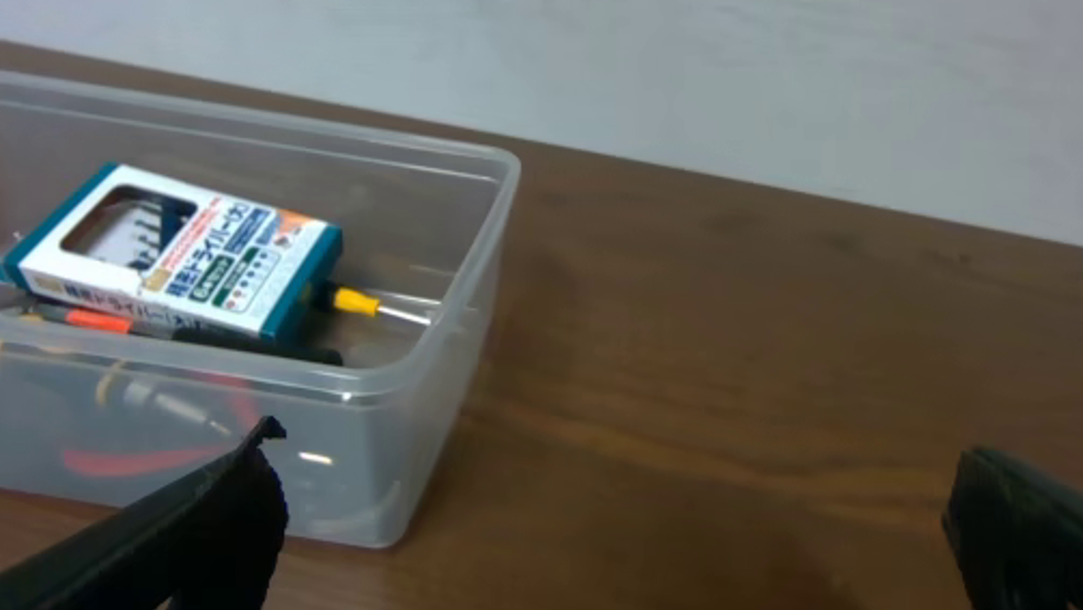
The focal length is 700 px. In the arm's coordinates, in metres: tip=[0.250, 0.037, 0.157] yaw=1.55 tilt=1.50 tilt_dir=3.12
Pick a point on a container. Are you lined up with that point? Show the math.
Container: pixel (59, 399)
Spot straight below the gripper: below the picture
Error right in the picture ≈ -0.180 m
Error up in the picture ≈ 0.113 m
Picture right, in the arm's axes = (cos(yaw), sin(yaw)) = (cos(1.55), sin(1.55)) = (0.021, 1.000)
Picture up, in the arm's axes = (-sin(yaw), cos(yaw)) = (-1.000, 0.021)
Move = error right × picture right + error up × picture up = -0.180 × (0.021, 1.000) + 0.113 × (-1.000, 0.021) = (-0.117, -0.178) m
New position = tip + move = (0.250, 0.037) + (-0.117, -0.178) = (0.133, -0.141) m
Distance to move = √((-0.117)² + (-0.178)²) = 0.213 m
Lined up (within 0.02 m)? 0.213 ≥ 0.02, so no
